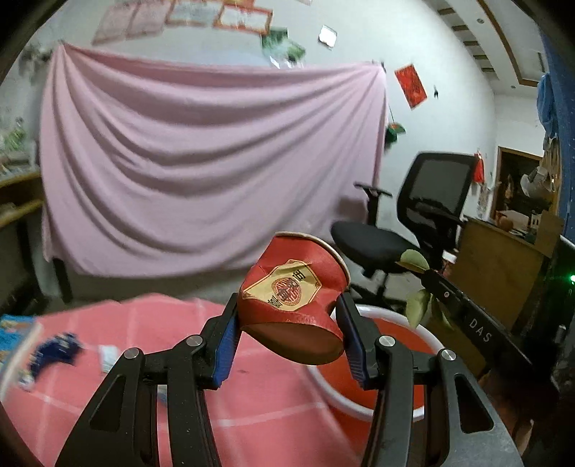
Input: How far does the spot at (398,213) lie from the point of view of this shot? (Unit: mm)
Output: 1098 mm
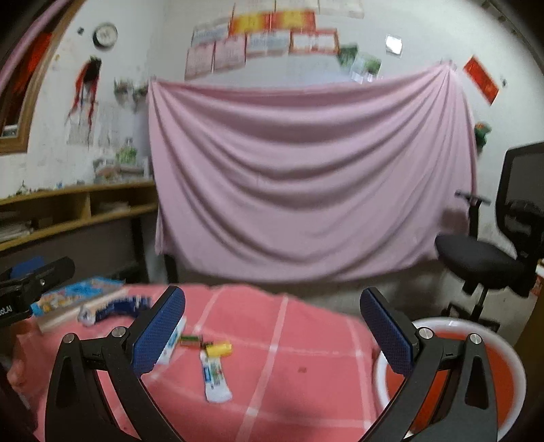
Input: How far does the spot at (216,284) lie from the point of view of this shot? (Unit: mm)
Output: 1158 mm
